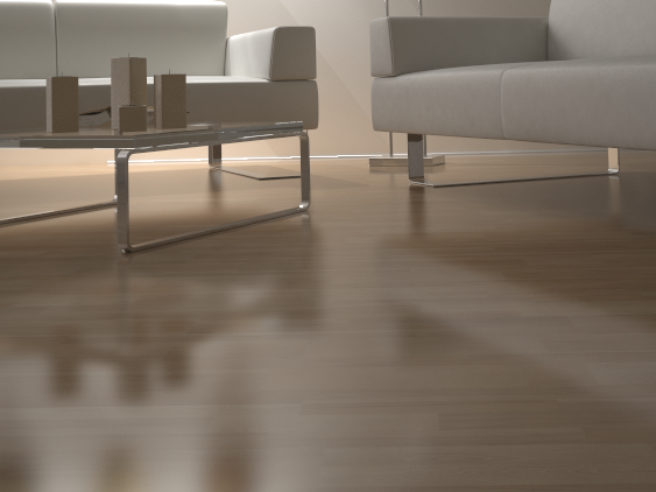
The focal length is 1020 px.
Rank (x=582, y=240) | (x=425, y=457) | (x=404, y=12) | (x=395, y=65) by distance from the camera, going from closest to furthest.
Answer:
(x=425, y=457) → (x=582, y=240) → (x=395, y=65) → (x=404, y=12)

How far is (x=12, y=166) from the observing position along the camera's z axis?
201 inches

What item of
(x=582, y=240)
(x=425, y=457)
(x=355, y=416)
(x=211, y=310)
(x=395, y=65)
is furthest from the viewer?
(x=395, y=65)

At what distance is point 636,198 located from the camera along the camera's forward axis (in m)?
2.94

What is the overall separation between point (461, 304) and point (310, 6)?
3528 millimetres

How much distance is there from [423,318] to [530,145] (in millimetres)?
3555

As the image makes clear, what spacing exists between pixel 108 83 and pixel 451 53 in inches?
47.3

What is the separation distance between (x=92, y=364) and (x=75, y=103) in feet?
4.20

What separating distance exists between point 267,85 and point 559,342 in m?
2.53

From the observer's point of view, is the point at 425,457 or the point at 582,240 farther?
the point at 582,240

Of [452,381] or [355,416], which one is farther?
[452,381]

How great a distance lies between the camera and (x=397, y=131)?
3.36 meters

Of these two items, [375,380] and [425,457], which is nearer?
[425,457]

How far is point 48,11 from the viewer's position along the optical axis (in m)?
4.07

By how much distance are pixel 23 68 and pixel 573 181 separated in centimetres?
216

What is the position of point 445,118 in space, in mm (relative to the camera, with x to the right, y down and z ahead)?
(350, -373, 3021)

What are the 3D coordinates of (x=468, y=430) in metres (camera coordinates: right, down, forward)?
(0.14, 0.18, 1.07)

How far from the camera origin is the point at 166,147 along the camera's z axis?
233cm

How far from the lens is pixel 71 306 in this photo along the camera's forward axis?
1.73 m

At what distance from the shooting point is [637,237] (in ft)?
7.35

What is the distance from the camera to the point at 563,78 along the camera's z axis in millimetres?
2441

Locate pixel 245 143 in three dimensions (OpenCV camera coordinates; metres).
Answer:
(-0.41, -0.50, 5.04)

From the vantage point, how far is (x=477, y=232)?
2.39 meters
